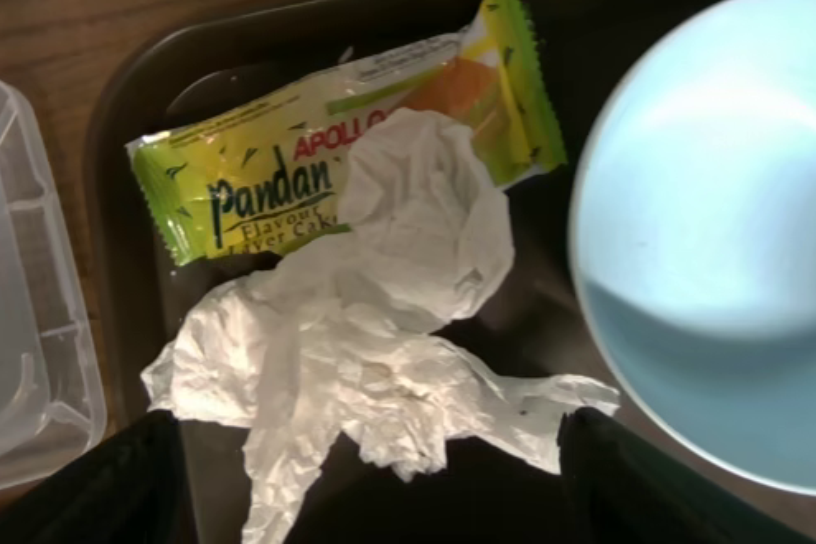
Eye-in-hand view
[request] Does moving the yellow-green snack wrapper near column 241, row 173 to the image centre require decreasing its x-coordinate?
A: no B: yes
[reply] A
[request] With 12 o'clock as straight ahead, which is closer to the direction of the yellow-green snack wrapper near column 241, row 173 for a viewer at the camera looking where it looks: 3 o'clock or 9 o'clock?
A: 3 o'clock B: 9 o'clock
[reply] B
